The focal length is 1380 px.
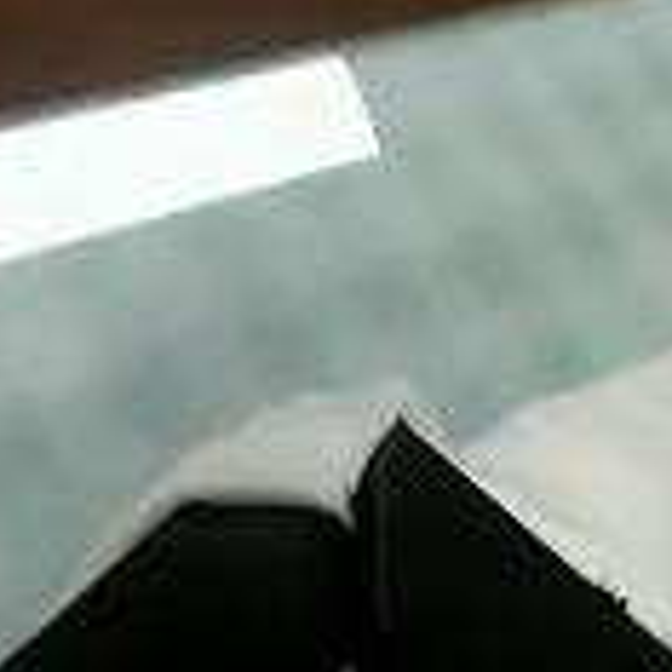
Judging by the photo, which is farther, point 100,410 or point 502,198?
point 502,198

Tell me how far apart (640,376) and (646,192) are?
0.142 metres

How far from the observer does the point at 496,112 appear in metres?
0.852

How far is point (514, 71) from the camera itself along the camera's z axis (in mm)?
877

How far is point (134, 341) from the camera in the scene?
2.209 feet

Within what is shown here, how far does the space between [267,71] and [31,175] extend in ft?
0.563

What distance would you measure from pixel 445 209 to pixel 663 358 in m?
0.154

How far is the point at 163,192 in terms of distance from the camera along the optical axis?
721 millimetres

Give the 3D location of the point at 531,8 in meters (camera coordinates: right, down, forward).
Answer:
(0.139, -0.233, 0.965)

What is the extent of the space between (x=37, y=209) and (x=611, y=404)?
1.076 ft

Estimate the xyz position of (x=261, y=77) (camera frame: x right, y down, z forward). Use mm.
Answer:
(-43, -150, 792)

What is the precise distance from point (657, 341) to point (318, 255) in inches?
8.37

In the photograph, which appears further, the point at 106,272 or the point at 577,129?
the point at 577,129

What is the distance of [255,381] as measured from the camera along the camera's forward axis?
0.688 meters

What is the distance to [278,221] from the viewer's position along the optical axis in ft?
2.432

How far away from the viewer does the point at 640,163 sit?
0.881 metres

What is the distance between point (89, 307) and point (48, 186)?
0.070 meters

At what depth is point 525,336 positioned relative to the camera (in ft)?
2.522

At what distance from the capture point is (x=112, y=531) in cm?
62.0

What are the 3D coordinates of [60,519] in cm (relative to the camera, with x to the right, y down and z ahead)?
(-12.1, 8.1, 61.8)
